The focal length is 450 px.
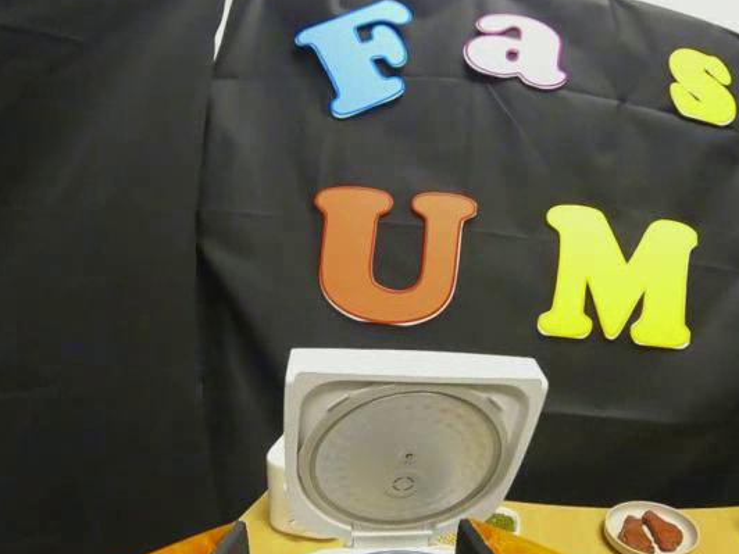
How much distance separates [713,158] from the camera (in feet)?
2.308

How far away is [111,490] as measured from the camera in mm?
652

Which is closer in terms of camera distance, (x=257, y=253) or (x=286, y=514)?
(x=286, y=514)

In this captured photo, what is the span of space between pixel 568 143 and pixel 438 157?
0.892 feet

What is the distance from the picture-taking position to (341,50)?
88.4 centimetres

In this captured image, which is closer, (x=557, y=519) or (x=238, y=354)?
(x=557, y=519)

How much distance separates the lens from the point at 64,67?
0.552 metres

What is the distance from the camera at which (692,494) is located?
0.687 meters

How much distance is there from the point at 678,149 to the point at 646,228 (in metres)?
0.226

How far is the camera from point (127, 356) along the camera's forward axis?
725mm

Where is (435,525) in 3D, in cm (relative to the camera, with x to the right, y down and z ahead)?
(7.1, 29.5, 39.6)

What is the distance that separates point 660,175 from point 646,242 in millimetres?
169

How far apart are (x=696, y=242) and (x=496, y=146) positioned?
18.51 inches

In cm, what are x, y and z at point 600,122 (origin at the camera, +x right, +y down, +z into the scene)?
(47.3, -38.3, 78.7)

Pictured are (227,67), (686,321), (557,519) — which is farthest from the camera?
(227,67)

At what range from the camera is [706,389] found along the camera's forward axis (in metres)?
0.694

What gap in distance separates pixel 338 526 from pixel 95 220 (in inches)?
26.45

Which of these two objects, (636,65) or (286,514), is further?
(636,65)

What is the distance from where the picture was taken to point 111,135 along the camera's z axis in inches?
26.64

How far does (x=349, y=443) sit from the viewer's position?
360 mm

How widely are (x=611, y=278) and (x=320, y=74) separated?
2.578 ft

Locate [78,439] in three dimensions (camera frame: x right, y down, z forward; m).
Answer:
(-0.522, 0.305, 0.613)

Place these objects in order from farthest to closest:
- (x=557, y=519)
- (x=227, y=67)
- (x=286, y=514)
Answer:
(x=227, y=67) > (x=557, y=519) > (x=286, y=514)
